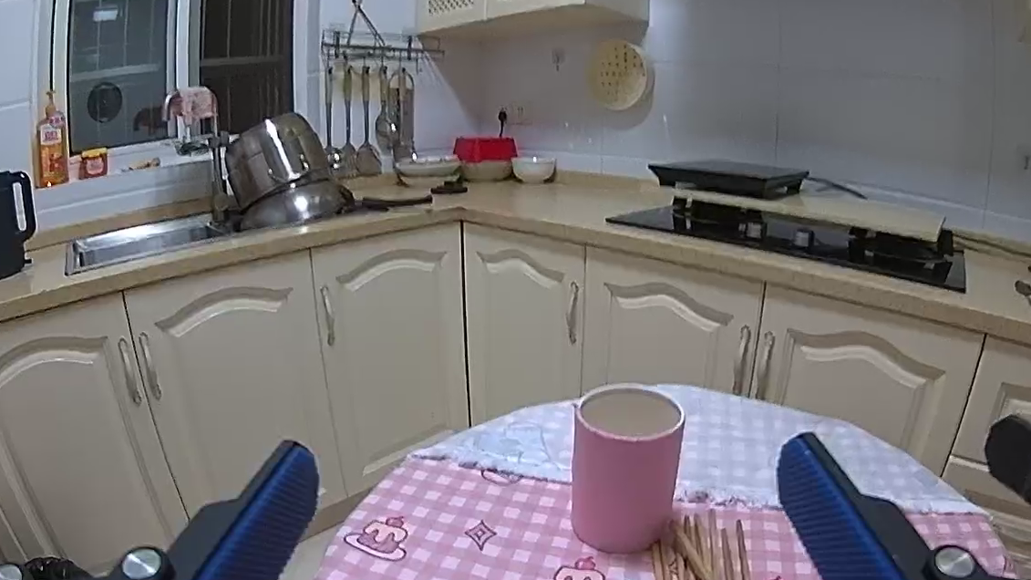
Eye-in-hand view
width of the pink cup (m): 0.078
the pink cup depth estimate (m): 0.383
3D distance between the stove near <938, 264> and the pink cup near <639, 503> (m): 0.915
